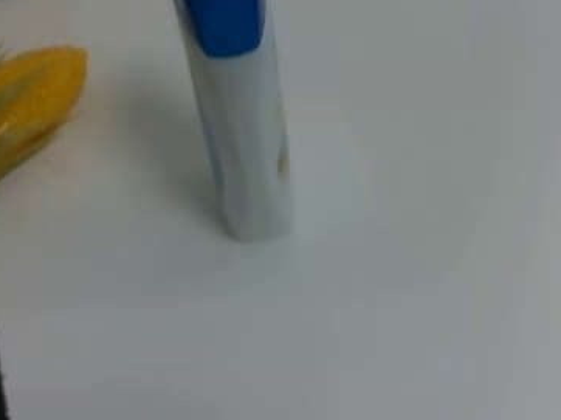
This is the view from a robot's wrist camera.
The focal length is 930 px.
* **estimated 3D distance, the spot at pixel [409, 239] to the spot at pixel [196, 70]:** 141 mm
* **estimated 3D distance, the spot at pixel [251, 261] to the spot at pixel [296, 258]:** 21 mm
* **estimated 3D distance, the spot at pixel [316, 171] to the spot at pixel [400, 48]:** 93 mm
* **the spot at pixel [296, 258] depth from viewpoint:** 432 mm
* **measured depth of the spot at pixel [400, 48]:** 499 mm
